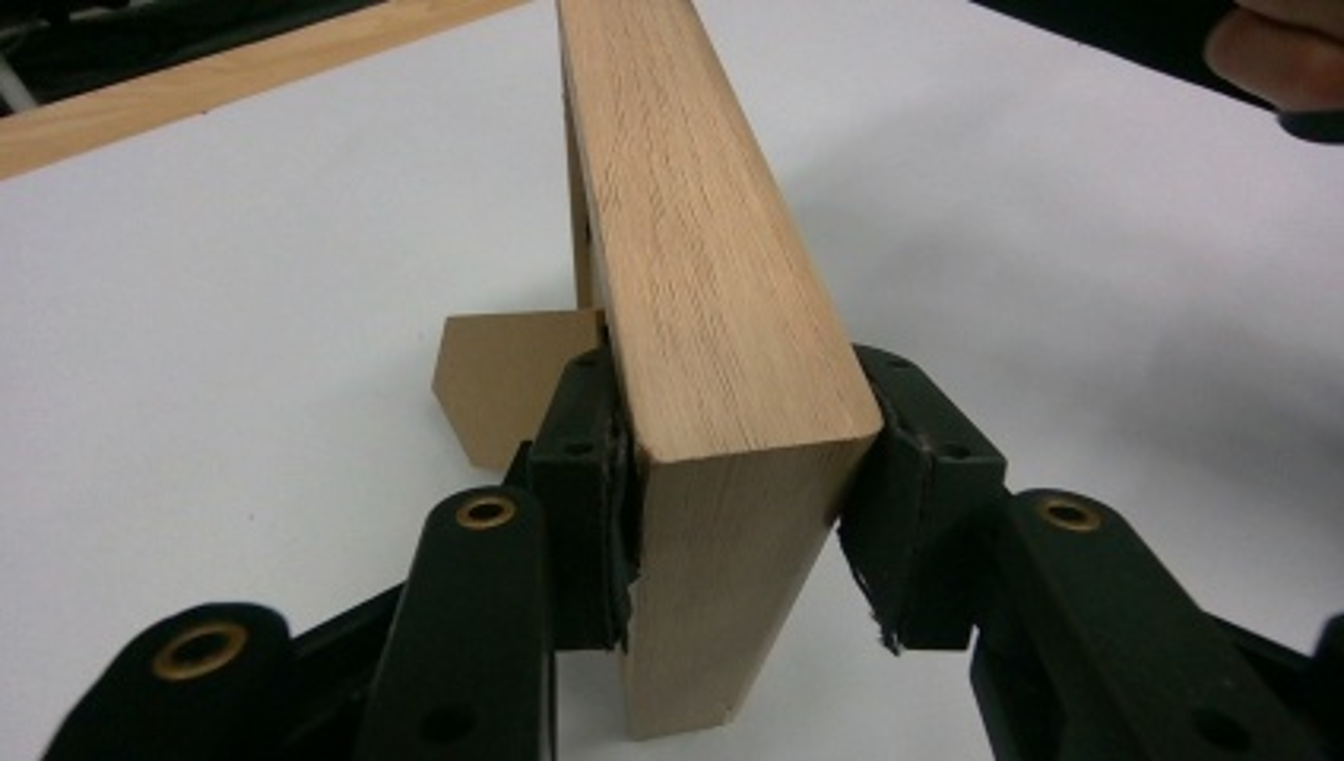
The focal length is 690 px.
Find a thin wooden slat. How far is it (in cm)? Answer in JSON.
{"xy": [752, 410], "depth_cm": 6.8}
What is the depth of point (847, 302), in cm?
26.0
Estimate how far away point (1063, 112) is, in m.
0.362
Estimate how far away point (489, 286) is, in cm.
25.6
